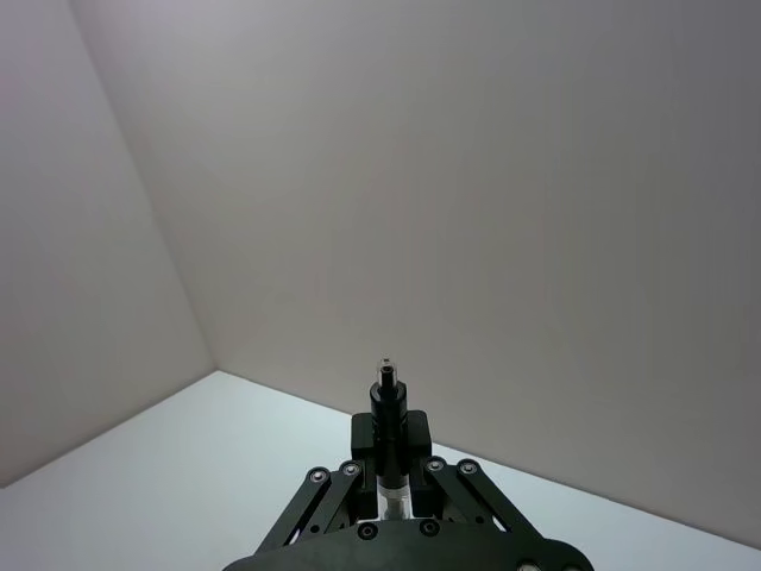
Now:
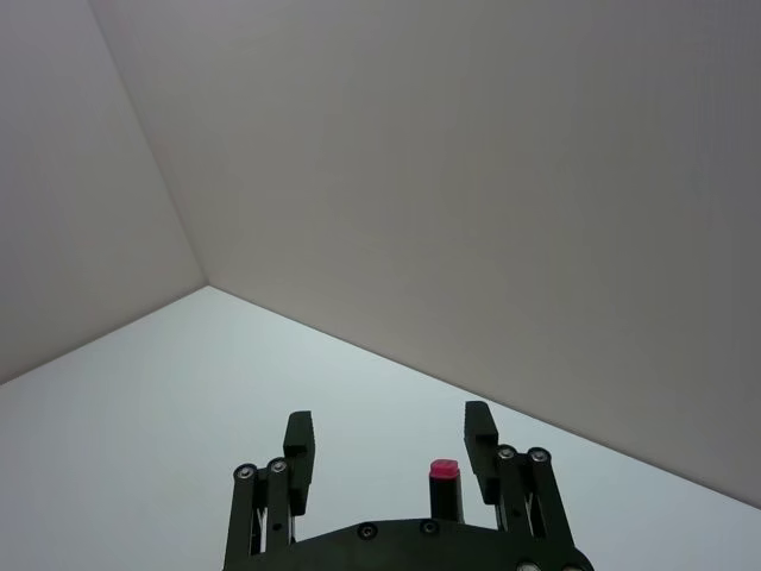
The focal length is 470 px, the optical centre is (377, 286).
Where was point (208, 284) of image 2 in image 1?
[218, 369]
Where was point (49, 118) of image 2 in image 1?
[85, 230]
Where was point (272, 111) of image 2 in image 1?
[286, 223]
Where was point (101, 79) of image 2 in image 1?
[130, 194]
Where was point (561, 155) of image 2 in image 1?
[516, 260]
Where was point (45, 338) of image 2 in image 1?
[68, 427]
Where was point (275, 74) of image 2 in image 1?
[289, 196]
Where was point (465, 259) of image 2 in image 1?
[451, 339]
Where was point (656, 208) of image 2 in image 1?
[587, 298]
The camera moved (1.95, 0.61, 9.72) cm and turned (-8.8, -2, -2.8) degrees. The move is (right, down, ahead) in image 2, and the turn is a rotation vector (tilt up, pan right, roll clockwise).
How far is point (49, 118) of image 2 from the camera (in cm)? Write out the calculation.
Same point in image 1: (85, 230)
Lens distortion: small
Without the rotation = (85, 230) rotated by (8.8, 2, 2.8) degrees = (103, 143)
Shift in x = 103 − 49 = 54 px
Pixels from centre = 103 − 377 = -274 px
Depth = (focal length × move right − pixels from centre × move ahead) ÷ shift = (470 × 1.95 − (-274) × 9.72) ÷ 54 = (916.5 − (-2663.28)) ÷ 54 = 3579.78 ÷ 54 = 66.3 cm
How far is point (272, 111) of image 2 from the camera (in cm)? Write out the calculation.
Same point in image 1: (286, 223)
Lens distortion: small
Without the rotation = (286, 223) rotated by (8.8, 2, 2.8) degrees = (305, 144)
Shift in x = 305 − 272 = 33 px
Pixels from centre = 305 − 377 = -72 px
Depth = (focal length × move right − pixels from centre × move ahead) ÷ shift = (470 × 1.95 − (-72) × 9.72) ÷ 33 = (916.5 − (-699.84)) ÷ 33 = 1616.34 ÷ 33 = 49.0 cm
